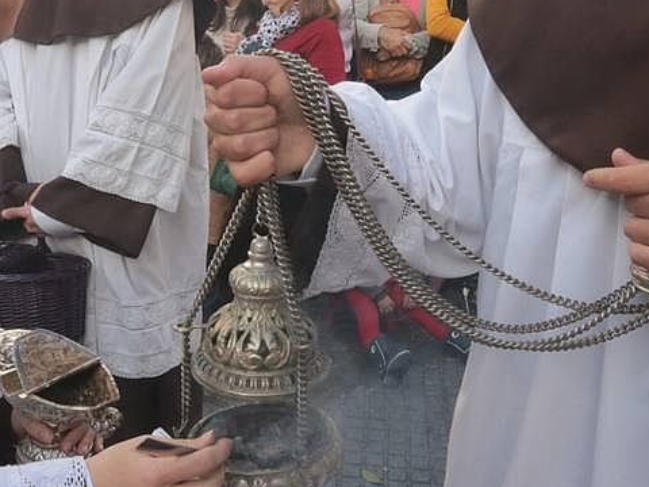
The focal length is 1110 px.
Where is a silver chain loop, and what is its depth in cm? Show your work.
Pixel: (414, 284)
Opposite edges: (264, 52), (601, 342)
Apparent span = sqrt((601 - 264)**2 + (342 - 52)**2) = 445 px
True span ~ 36.4 cm
Depth = focal length * true span / apparent span = 1110 * 36.4 / 445 = 90.8 cm
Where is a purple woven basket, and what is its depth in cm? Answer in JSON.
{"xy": [29, 282], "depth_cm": 165.3}
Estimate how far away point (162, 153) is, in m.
1.726
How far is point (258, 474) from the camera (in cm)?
90.2
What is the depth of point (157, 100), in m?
1.719
